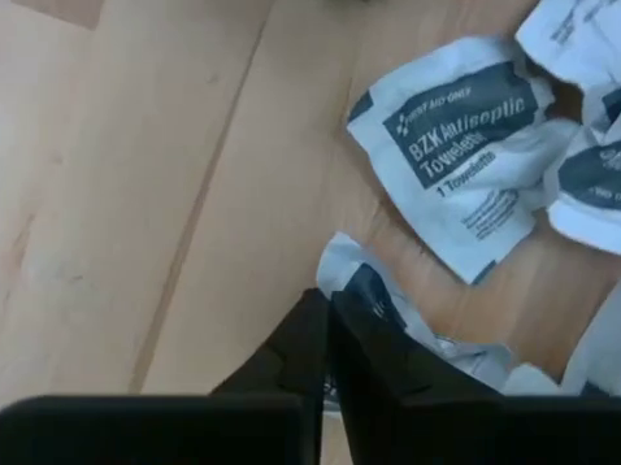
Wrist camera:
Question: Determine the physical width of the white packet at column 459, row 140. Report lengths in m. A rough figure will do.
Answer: My estimate is 0.05 m.

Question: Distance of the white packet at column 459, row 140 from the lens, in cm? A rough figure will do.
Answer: Roughly 10 cm from the viewpoint.

